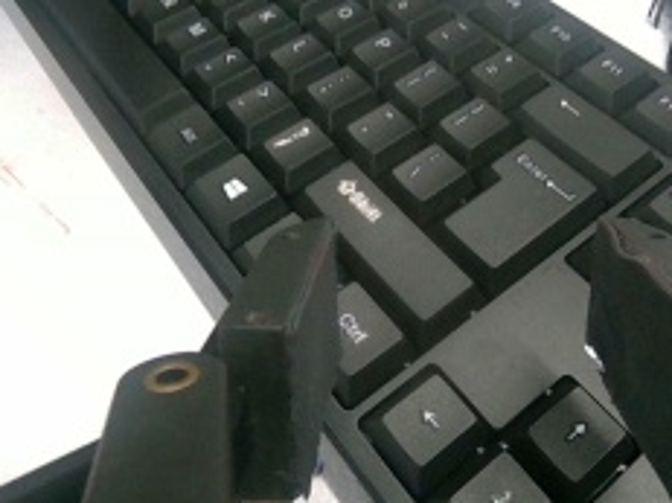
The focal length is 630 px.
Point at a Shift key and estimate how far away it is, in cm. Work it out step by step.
Pixel: (417, 283)
Edge pixels: (359, 277), (415, 226)
Span in the image = √((415 − 359)² + (277 − 226)²) = 76 px
Physical span ≈ 1.7 cm
Depth = focal length × physical span / span in the image = 630 × 1.7 / 76 = 14.1 cm
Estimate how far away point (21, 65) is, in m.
0.212
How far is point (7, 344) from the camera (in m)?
0.151
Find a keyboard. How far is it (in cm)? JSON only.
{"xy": [318, 65], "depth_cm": 17.6}
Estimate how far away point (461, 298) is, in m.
0.134
